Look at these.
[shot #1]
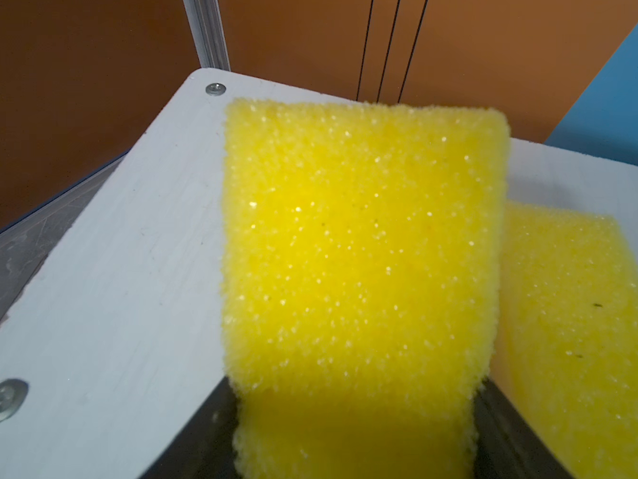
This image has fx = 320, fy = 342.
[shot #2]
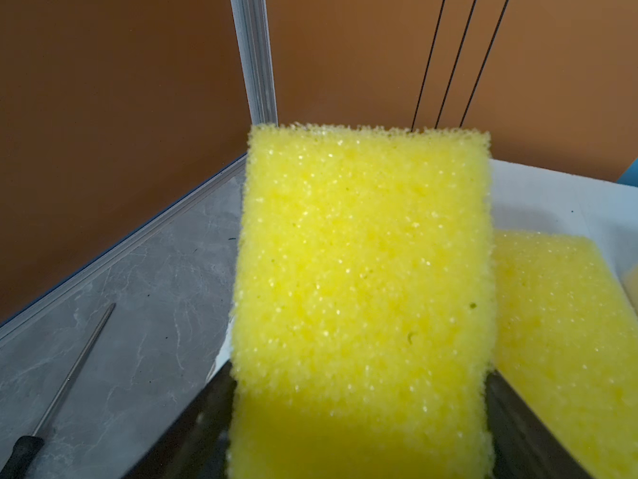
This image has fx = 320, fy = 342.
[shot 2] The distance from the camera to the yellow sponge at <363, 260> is 80 millimeters.
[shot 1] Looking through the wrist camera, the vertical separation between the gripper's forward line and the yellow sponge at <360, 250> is 48 millimeters up.
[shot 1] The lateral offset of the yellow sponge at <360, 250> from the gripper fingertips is 1 millimeter left.
